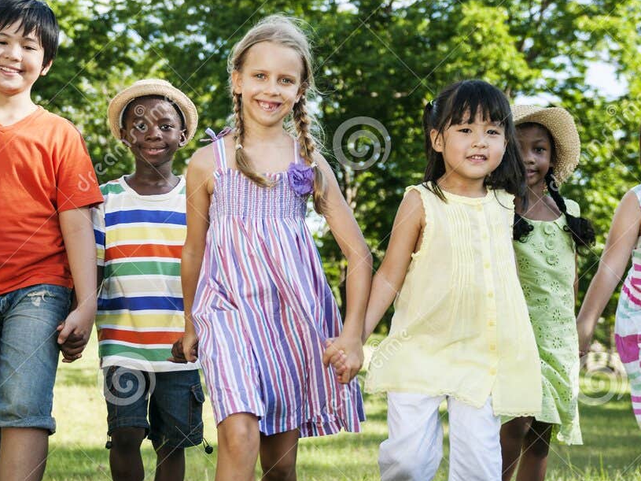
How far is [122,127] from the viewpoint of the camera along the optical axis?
17.7 feet

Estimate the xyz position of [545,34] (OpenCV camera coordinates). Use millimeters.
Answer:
(4132, -3795, 20096)

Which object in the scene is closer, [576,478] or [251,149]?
[251,149]

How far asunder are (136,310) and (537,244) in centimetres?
210

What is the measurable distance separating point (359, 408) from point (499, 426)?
0.75m

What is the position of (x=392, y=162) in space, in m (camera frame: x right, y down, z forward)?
(1.26, -1.38, 19.08)

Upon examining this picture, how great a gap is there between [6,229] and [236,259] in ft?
3.08

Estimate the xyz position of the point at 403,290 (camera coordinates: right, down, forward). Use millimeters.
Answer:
(371, 225, 4827)

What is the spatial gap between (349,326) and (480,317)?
0.75 metres

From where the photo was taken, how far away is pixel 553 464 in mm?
10143

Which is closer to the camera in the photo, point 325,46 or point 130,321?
point 130,321

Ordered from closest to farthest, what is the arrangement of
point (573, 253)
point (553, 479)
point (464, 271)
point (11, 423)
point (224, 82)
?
point (11, 423)
point (464, 271)
point (573, 253)
point (553, 479)
point (224, 82)

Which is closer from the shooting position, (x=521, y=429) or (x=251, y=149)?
(x=251, y=149)

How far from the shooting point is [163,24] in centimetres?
2038

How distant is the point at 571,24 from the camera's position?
19.8m

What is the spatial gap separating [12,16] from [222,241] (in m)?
1.29

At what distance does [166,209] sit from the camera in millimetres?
5109

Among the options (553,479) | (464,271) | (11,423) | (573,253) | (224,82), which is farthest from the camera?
(224,82)

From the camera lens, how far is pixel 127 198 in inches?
202

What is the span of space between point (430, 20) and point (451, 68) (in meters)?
1.57

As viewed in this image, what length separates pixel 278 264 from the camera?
4307mm

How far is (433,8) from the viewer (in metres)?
19.7

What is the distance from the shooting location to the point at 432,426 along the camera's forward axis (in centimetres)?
459
